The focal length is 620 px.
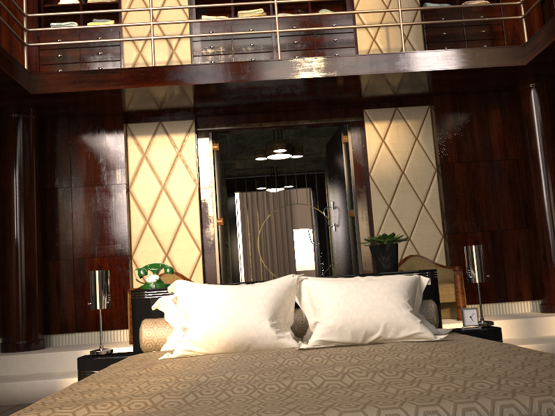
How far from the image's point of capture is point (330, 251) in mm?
7241

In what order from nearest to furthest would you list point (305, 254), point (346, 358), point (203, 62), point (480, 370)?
point (480, 370)
point (346, 358)
point (203, 62)
point (305, 254)

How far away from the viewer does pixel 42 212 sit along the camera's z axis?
17.1 feet

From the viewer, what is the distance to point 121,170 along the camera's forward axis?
5.27 meters

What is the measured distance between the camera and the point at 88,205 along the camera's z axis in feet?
17.1

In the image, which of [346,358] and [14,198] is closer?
[346,358]

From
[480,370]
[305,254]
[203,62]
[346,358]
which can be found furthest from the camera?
[305,254]

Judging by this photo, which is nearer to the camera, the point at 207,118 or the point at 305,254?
the point at 207,118

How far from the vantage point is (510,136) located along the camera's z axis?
539 centimetres

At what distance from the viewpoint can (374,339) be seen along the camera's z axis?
2.29 metres

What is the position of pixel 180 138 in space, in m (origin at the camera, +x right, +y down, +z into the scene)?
(-0.85, -0.61, 5.41)

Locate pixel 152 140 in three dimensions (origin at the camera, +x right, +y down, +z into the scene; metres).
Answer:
(-1.10, -0.59, 5.42)

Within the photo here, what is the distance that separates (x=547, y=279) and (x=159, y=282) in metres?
3.30

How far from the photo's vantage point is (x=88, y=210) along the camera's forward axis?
5.22 m

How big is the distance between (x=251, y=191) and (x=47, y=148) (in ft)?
8.66

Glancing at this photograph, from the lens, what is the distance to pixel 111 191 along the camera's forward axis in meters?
5.24

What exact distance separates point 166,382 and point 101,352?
4.42ft

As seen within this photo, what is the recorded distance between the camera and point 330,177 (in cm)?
626

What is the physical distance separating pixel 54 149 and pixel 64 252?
888mm

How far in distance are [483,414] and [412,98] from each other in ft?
15.1

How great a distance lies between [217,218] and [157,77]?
55.4 inches

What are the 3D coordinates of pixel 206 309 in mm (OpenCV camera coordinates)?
(-271, 383, 2336)
